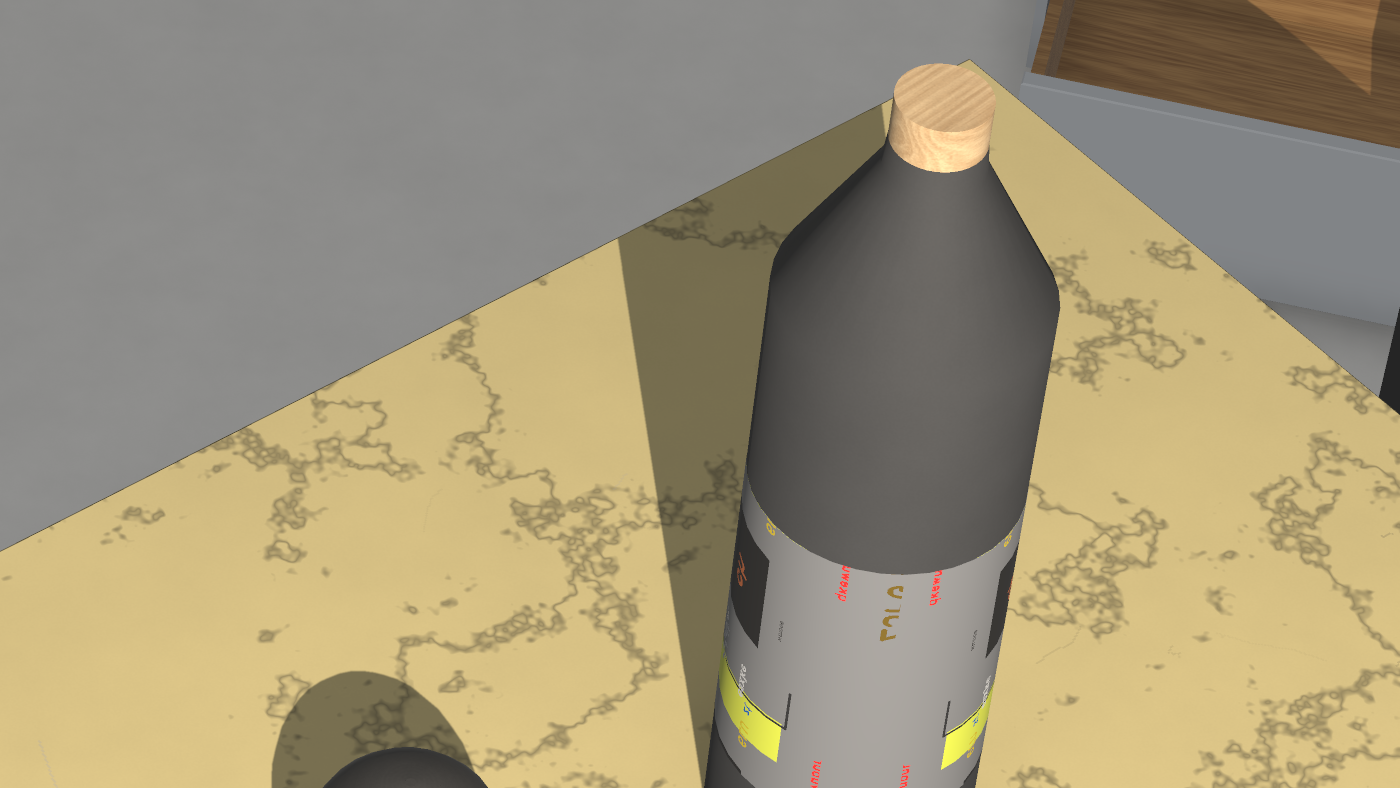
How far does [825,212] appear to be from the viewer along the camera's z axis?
1759mm

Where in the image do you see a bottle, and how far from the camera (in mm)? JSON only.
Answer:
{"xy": [887, 465], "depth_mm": 1766}

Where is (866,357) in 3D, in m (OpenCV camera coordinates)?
(0.049, -0.011, 1.743)

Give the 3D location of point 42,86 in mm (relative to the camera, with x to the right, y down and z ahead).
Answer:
(-394, -184, 3533)

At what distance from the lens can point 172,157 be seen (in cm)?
349.8

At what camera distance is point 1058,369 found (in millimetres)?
2093

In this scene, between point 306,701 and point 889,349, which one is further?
point 306,701

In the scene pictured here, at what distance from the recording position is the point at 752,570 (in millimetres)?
1833

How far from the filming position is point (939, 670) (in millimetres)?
1836

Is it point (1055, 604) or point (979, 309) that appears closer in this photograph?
point (979, 309)

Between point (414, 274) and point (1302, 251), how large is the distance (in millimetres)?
519

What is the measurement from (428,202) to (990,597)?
168.8 cm

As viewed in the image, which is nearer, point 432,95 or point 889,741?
point 889,741

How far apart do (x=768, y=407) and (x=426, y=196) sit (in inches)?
67.67

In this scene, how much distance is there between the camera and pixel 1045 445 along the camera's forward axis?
206.5 centimetres

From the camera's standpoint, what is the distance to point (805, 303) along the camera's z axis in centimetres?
175.4

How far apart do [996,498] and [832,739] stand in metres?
0.11

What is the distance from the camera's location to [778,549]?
1813 mm
